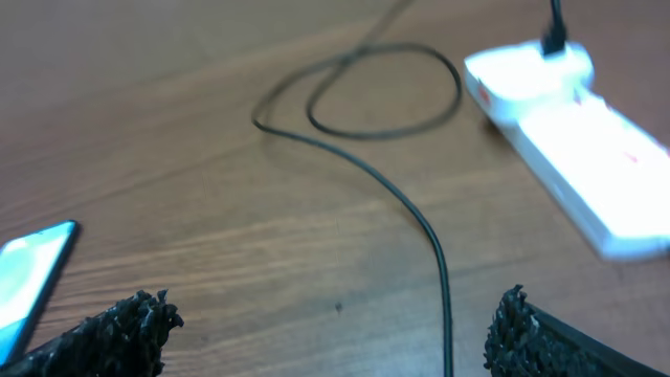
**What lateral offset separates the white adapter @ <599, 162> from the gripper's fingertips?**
6.3 in to the right

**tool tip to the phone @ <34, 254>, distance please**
approx. 13.3 in

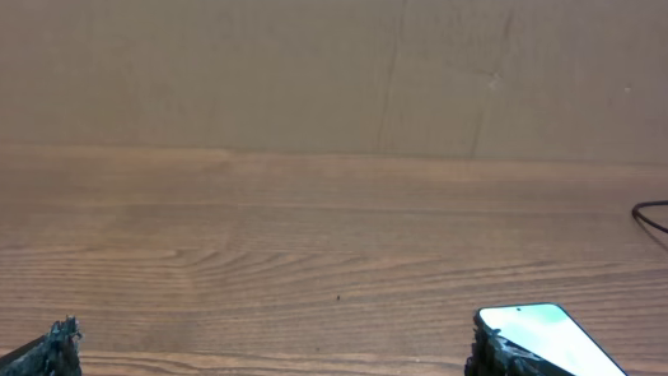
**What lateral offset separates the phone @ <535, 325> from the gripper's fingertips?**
7.9 in to the right

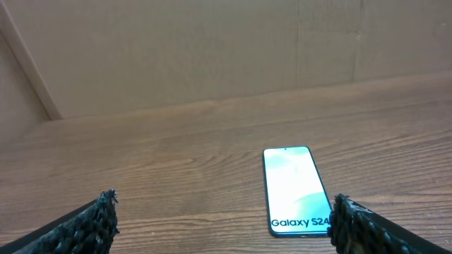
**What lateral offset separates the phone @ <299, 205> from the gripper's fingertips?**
3.5 in to the right

